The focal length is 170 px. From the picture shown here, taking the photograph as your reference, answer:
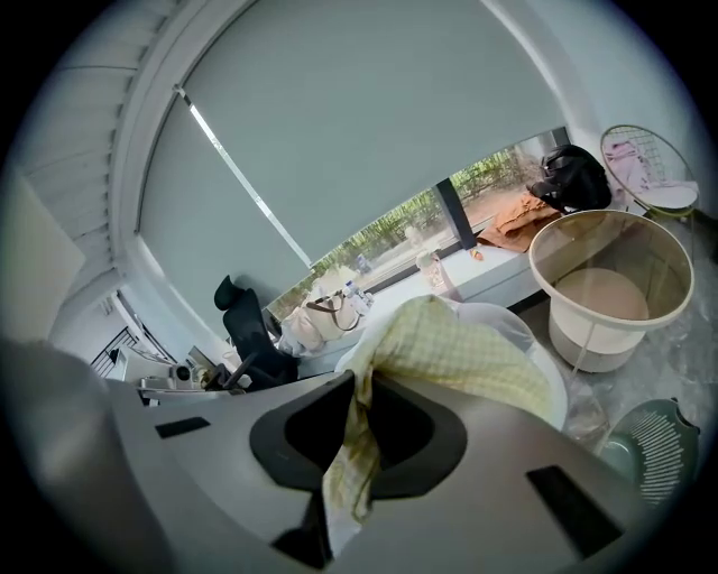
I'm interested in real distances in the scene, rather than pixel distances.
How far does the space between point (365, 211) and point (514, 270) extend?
747 mm

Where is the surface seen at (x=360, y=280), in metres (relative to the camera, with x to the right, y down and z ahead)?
(-0.009, -0.066, 1.271)

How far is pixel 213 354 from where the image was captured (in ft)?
5.306

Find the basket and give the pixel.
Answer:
(539,253)

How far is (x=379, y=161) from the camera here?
635 mm

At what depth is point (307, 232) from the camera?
2.843ft

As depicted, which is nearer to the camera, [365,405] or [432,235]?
[365,405]

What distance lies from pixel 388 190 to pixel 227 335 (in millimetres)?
2107

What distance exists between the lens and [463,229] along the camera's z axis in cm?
76.9

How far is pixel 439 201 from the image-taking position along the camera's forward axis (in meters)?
0.771

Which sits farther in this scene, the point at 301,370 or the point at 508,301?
the point at 301,370

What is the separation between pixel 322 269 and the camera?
56.06 inches

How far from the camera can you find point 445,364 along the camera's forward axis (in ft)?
0.313

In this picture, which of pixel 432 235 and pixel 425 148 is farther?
pixel 432 235

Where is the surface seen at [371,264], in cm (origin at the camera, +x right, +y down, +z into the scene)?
(8.2, -21.0, 136.7)

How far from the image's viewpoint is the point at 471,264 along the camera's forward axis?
0.731 metres

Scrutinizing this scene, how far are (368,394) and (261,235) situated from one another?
43.11 inches

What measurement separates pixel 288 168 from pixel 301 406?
97.1 centimetres

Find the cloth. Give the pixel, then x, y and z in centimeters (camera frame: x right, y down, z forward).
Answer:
(449, 348), at (5.6, 3.8, 9.8)
